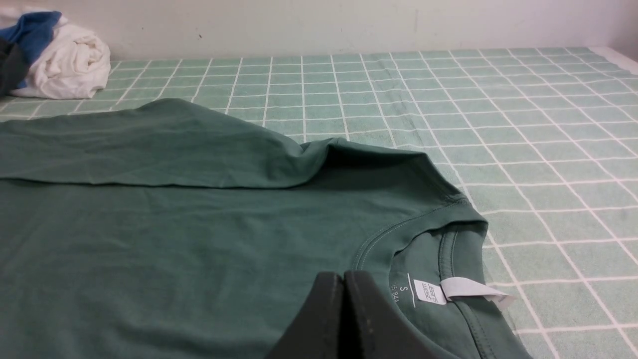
What's the z-distance of the point at <46, 239> from the camera? Tell me briefly. About 36.2 cm from the camera.
Please compute the straight-line distance between the point at <46, 239> and the point at <94, 217>. Tell me briefly. Approximately 3.9 cm.
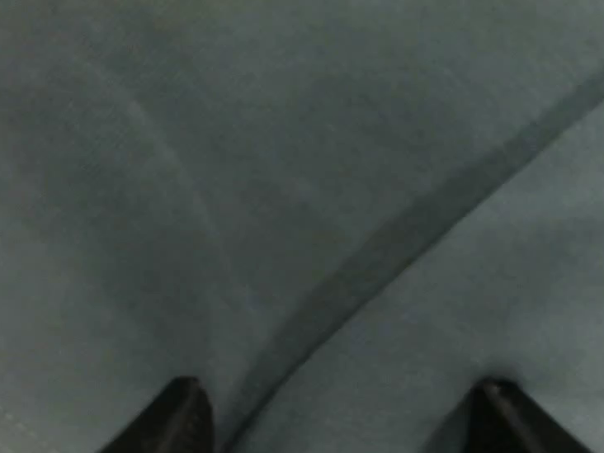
What's the z-distance of the point at <274, 253> from the camera? Tell me briefly. About 10.5 cm from the camera.
Please compute the straight-line distance between the point at <268, 72> and the point at <143, 69>. Tell me briefly. Approximately 1.6 cm.
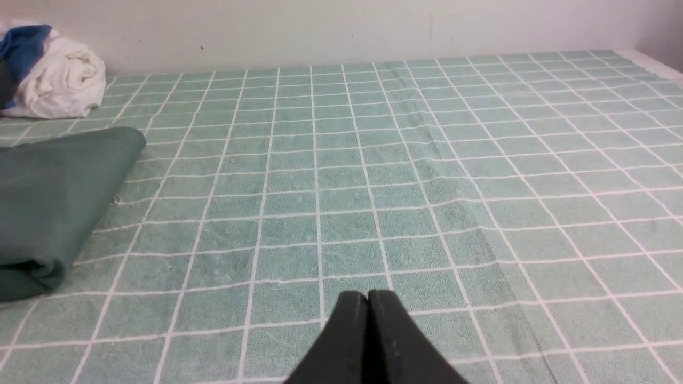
What's the z-distance of the point at <392, 138> from the camera? Tell me briefly. About 53.5 cm from the camera.
Please compute the straight-line distance between the point at <72, 26> and the point at <392, 138>. Tell me briefly. Approximately 50.8 cm.
